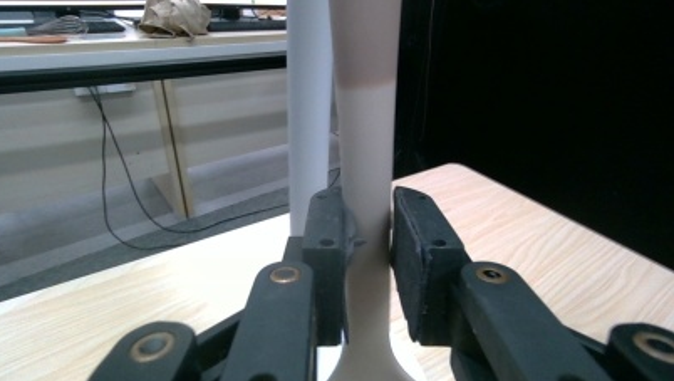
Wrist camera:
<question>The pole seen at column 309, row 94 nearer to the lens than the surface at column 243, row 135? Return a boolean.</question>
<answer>true</answer>
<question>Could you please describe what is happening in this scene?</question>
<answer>A dark gripper has its two jaws on either side of a pale upright pole-like object, with another light-coloured upright piece just behind it. Beneath them is a light wood-grain surface. In the background there is a desk with various items on it, some loose dark cables hanging below, and a black area on the right.</answer>
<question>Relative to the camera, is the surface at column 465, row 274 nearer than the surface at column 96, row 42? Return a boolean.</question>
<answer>true</answer>
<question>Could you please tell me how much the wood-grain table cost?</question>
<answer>I'm sorry, but the table's price can't be told from this photo.</answer>
